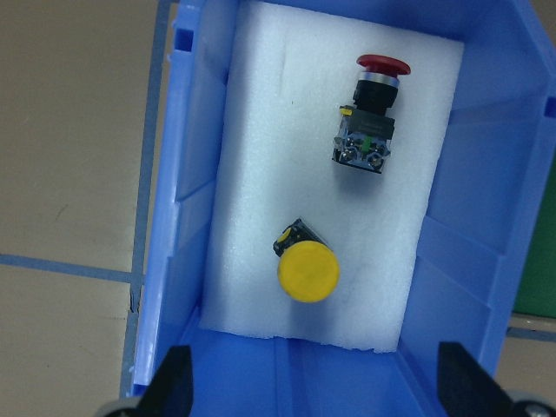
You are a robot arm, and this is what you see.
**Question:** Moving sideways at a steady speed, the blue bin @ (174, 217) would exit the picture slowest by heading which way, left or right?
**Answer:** right

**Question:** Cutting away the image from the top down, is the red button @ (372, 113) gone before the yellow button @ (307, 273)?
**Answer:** yes

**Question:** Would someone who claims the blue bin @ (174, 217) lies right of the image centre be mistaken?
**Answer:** yes

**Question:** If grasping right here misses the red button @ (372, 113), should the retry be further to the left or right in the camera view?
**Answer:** right

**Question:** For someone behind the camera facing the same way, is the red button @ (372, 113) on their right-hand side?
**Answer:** yes

